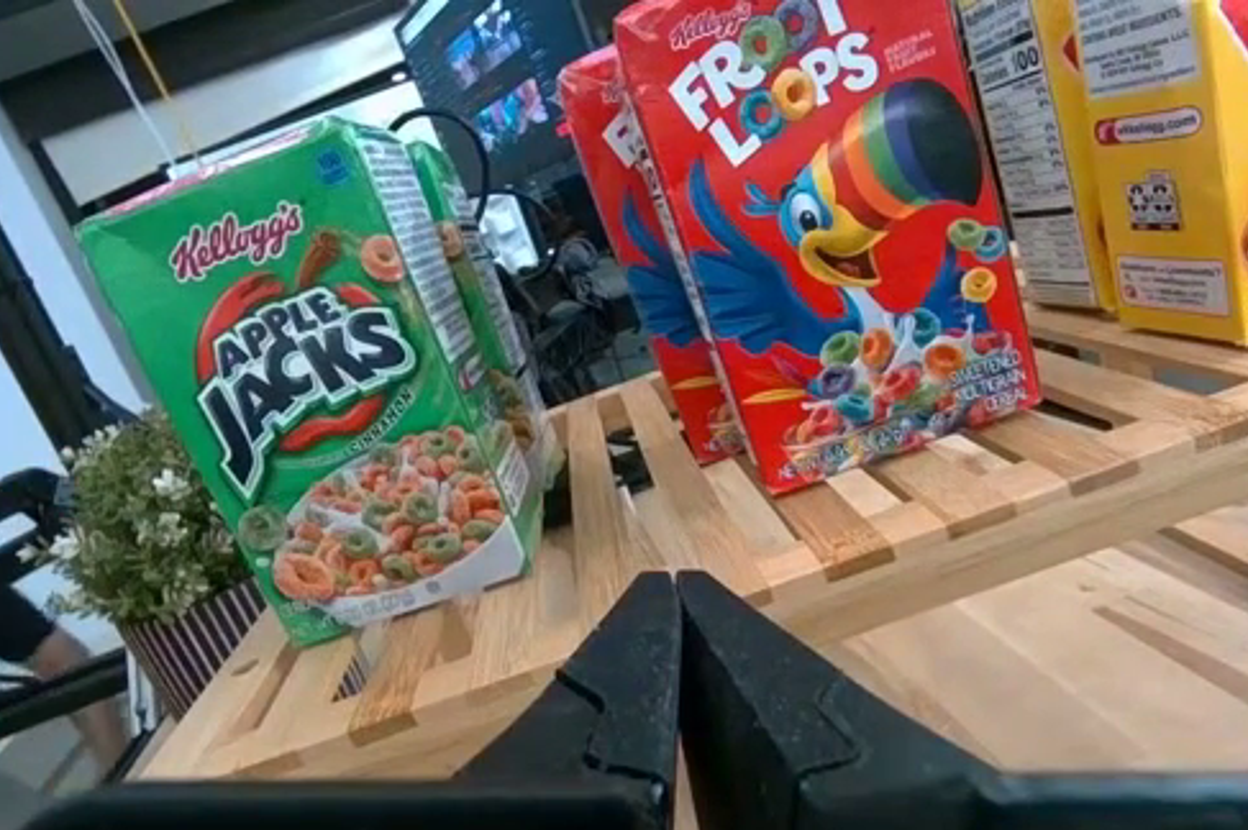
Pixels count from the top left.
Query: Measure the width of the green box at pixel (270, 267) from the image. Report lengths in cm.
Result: About 7.9 centimetres.
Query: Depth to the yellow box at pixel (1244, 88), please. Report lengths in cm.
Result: About 18.2 centimetres.
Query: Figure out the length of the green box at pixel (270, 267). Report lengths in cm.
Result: About 12.1 centimetres.
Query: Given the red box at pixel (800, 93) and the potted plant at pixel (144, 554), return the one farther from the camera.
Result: The potted plant.
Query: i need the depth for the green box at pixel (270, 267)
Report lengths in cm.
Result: About 20.0 centimetres.
